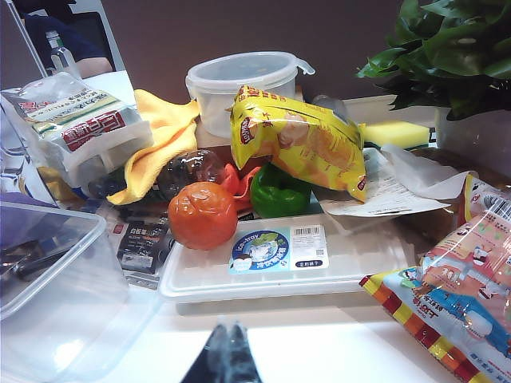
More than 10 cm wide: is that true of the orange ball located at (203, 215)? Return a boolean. false
